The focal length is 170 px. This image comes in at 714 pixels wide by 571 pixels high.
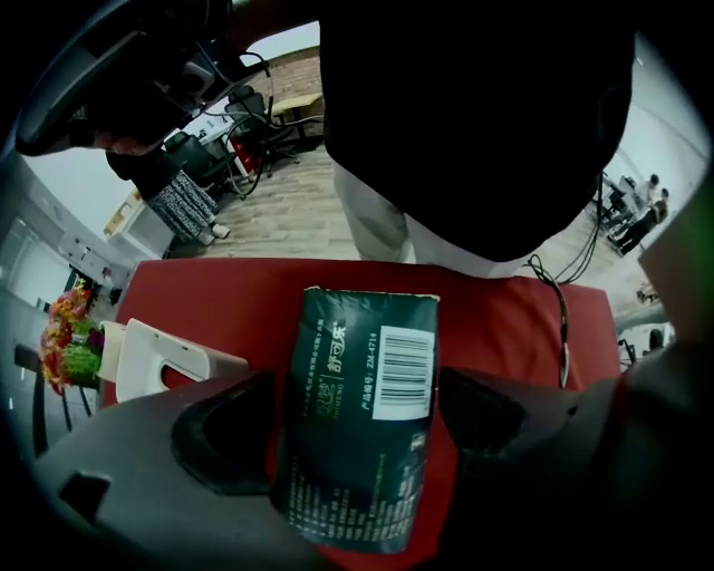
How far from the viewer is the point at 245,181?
168.8 centimetres

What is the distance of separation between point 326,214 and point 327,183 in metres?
0.47

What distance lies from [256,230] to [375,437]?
1.62 metres

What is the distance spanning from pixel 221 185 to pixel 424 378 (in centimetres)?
253.9

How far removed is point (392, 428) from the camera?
0.249 feet

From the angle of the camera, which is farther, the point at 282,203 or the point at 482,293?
the point at 282,203

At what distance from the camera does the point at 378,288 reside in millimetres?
190

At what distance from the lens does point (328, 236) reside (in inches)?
46.63

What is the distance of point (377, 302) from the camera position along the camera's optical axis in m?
0.09

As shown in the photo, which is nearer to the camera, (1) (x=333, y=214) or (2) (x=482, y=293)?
(2) (x=482, y=293)

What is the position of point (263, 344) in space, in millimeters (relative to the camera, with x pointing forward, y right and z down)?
(168, -109, 65)

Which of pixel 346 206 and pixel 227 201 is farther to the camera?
pixel 227 201

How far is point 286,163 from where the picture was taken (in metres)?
1.76

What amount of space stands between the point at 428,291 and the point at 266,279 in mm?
204

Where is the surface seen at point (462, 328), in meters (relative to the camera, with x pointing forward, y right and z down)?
(0.163, 0.110, 0.046)

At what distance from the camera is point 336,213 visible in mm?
1281

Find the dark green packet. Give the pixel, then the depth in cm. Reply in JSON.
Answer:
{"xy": [357, 429], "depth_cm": 7.6}

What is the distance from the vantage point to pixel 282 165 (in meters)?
1.75
